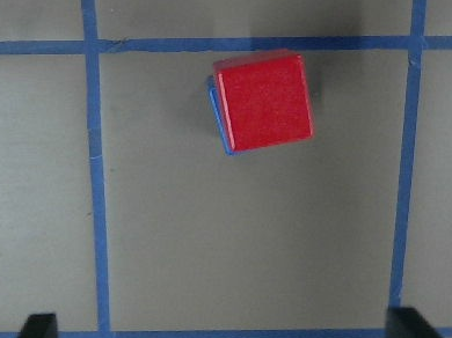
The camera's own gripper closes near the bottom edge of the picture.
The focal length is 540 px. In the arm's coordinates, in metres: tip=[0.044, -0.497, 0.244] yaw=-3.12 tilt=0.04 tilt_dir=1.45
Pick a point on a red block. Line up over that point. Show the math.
Red block: at (262, 87)
Going straight down, the gripper lands at: (196, 154)
Error right in the image ≈ 0.035 m
Error up in the image ≈ 0.058 m
Image right, in the arm's axes = (cos(yaw), sin(yaw)) = (cos(-3.12), sin(-3.12)) = (-1.000, -0.022)
Image up, in the arm's axes = (-sin(yaw), cos(yaw)) = (0.022, -1.000)
Move = error right * image right + error up * image up = 0.035 * (-1.000, -0.022) + 0.058 * (0.022, -1.000) = (-0.034, -0.059) m
New position = tip + move = (0.044, -0.497) + (-0.034, -0.059) = (0.010, -0.556) m
Length of the move = sqrt((-0.034)^2 + (-0.059)^2) = 0.068 m
Lined up before the move (within 0.02 m)? 0.068 >= 0.02, so no
